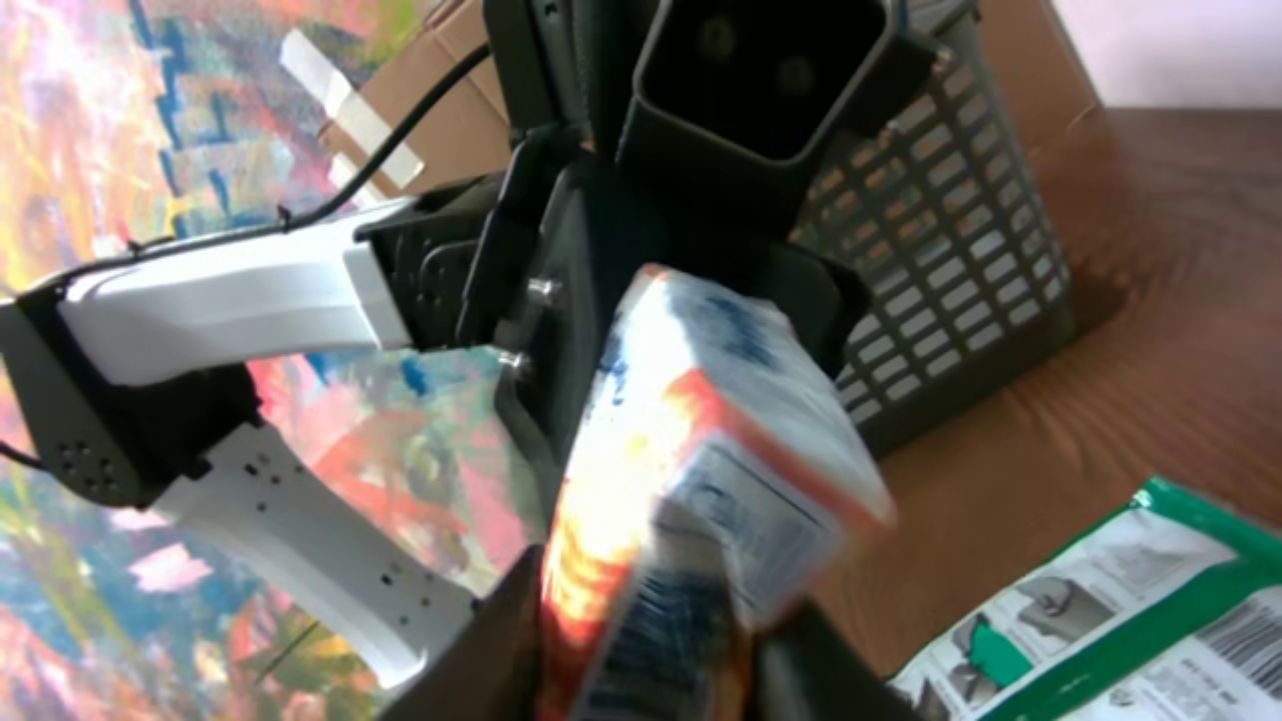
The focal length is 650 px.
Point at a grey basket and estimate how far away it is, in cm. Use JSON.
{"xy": [924, 211], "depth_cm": 46.2}
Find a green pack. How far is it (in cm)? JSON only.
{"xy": [1132, 633], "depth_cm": 30.8}
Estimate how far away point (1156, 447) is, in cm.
39.7
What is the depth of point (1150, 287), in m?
0.51
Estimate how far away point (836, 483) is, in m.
0.07
